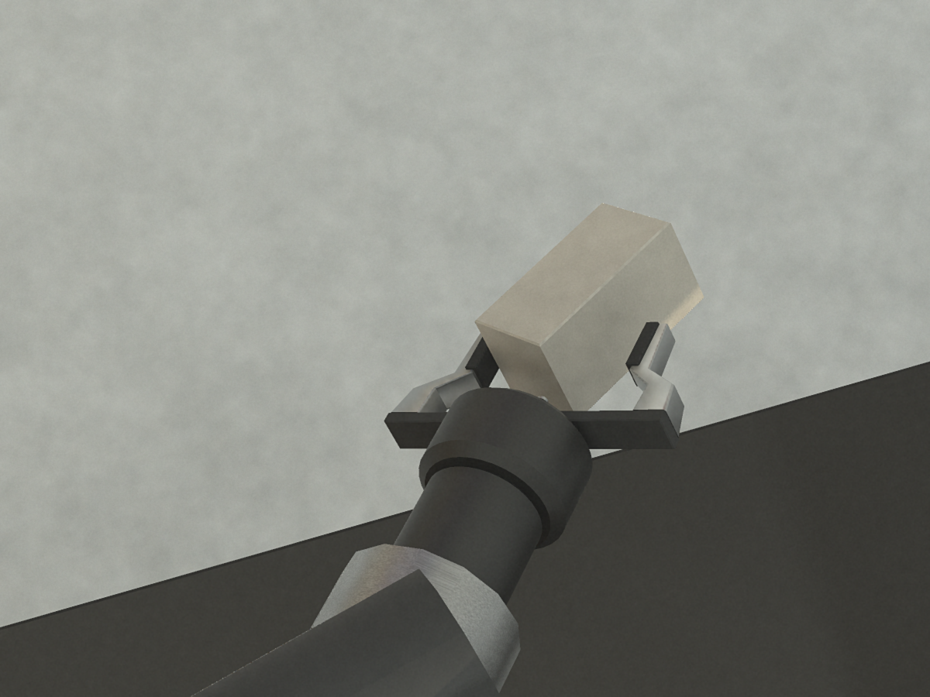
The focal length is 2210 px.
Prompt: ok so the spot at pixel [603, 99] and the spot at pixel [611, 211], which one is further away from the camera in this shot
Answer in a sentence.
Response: That would be the spot at pixel [603, 99].

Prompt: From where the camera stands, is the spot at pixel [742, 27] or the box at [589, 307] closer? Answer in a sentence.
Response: It's the box at [589, 307].

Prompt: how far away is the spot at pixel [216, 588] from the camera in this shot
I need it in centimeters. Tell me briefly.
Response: Approximately 104.9 centimeters.

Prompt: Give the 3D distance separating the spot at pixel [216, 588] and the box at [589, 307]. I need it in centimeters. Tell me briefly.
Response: Somewhere around 24.5 centimeters.

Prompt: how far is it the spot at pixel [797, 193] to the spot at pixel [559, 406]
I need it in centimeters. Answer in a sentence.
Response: That's roughly 87.5 centimeters.

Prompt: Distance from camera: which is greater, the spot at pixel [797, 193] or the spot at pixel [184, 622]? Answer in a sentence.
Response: The spot at pixel [797, 193] is the farther one.

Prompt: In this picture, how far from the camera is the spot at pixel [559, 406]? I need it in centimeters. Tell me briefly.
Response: 94.8 centimeters or so.

